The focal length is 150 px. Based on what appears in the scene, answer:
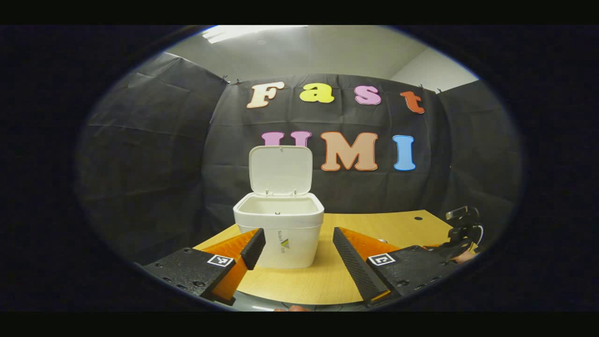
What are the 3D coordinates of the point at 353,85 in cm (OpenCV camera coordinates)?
(35.2, -62.2, 76.6)

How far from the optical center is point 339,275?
0.32m

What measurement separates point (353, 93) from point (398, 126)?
36.4 cm

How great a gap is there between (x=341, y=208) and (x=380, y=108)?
29.60 inches

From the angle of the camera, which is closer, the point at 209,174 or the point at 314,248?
the point at 314,248

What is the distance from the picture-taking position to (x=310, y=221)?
0.984ft

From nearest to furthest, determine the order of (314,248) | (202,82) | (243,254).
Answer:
1. (243,254)
2. (314,248)
3. (202,82)

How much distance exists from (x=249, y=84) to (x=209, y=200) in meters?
1.03

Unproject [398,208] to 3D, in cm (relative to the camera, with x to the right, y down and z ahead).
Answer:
(65.6, 29.0, 78.2)

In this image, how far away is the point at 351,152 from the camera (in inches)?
31.55

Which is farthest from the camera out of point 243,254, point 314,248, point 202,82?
point 202,82

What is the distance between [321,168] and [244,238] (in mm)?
766

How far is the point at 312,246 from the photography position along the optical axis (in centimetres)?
33.2

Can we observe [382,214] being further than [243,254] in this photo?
Yes

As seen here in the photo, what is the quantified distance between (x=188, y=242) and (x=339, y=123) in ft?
4.62

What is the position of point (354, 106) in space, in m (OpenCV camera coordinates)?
(0.333, -0.434, 0.773)

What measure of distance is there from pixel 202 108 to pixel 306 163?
961 millimetres

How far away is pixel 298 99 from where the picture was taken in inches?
32.90

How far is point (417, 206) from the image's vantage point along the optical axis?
2.428 feet

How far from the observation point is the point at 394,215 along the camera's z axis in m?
0.76

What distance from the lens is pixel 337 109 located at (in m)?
0.80

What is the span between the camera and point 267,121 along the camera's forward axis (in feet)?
2.88

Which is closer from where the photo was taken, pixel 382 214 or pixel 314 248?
pixel 314 248
